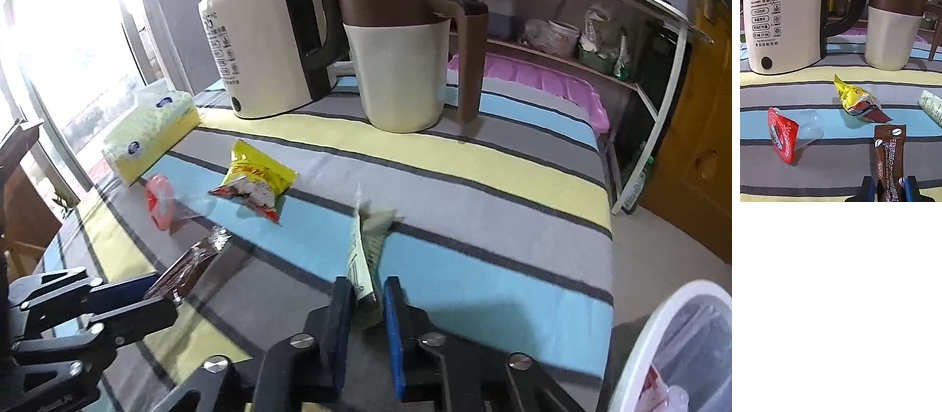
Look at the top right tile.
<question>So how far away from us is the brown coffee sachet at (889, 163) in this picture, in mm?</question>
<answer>About 122mm.</answer>
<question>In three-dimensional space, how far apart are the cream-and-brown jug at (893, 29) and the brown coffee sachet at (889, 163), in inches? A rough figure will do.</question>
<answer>About 8in.</answer>
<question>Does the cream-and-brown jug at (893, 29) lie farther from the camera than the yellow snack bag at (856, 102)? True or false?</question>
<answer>True.</answer>
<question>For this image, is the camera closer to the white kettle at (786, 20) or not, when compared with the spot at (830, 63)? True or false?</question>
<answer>True.</answer>
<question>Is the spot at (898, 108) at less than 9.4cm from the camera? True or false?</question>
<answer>False.</answer>
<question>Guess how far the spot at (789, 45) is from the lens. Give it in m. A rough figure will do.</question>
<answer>About 0.26m.</answer>
